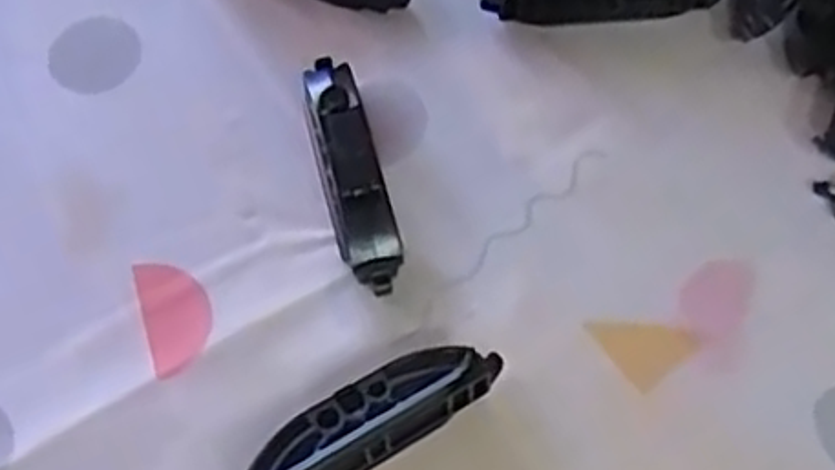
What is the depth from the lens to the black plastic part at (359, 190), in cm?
34.6
